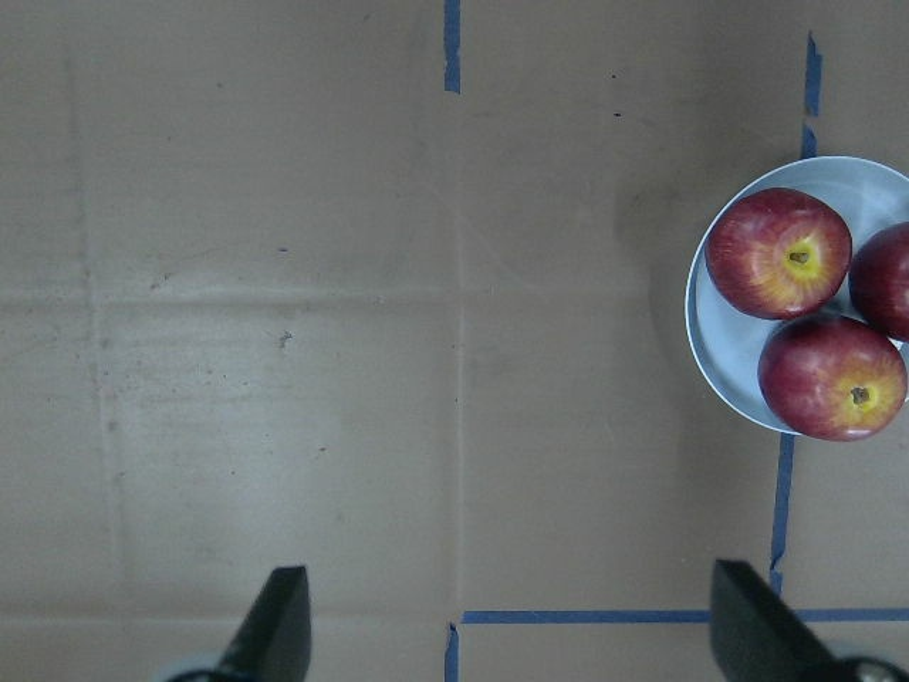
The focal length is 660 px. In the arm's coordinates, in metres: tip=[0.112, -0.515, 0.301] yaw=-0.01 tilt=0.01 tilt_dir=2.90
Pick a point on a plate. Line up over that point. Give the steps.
Plate: pixel (859, 188)
Spot straight below the gripper: (482, 386)
Offset right in the picture: about 0.252 m
Offset up in the picture: about 0.130 m
Picture right, in the arm's axes = (cos(yaw), sin(yaw)) = (cos(-0.01), sin(-0.01)) = (1.000, -0.010)
Picture up, in the arm's axes = (-sin(yaw), cos(yaw)) = (0.010, 1.000)
Move = offset right * picture right + offset up * picture up = 0.252 * (1.000, -0.010) + 0.130 * (0.010, 1.000) = (0.253, 0.127) m
New position = tip + move = (0.112, -0.515) + (0.253, 0.127) = (0.365, -0.388) m
Length of the move = sqrt(0.253^2 + 0.127^2) = 0.283 m
Already lined up (within 0.02 m)? 0.283 >= 0.02, so no
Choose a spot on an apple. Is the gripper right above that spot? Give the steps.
Apple: pixel (777, 247)
Spot straight below the gripper: (482, 386)
Offset right in the picture: about 0.169 m
Offset up in the picture: about 0.089 m
Picture right, in the arm's axes = (cos(yaw), sin(yaw)) = (cos(-0.01), sin(-0.01)) = (1.000, -0.010)
Picture up, in the arm's axes = (-sin(yaw), cos(yaw)) = (0.010, 1.000)
Move = offset right * picture right + offset up * picture up = 0.169 * (1.000, -0.010) + 0.089 * (0.010, 1.000) = (0.170, 0.087) m
New position = tip + move = (0.112, -0.515) + (0.170, 0.087) = (0.282, -0.428) m
Length of the move = sqrt(0.170^2 + 0.087^2) = 0.191 m
Lined up (within 0.02 m)? 0.191 >= 0.02, so no
